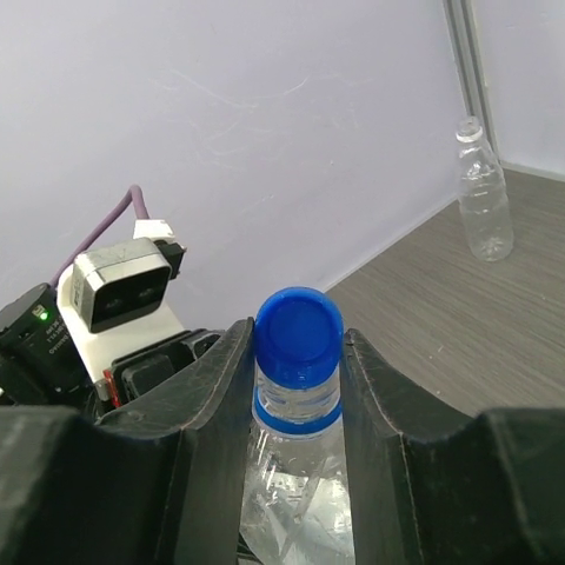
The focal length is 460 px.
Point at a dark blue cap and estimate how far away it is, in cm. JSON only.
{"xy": [299, 323], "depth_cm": 14.0}
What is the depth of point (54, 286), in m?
0.295
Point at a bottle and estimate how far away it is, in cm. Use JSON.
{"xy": [483, 199], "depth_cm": 60.7}
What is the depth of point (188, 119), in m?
0.650
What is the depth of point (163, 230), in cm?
26.6
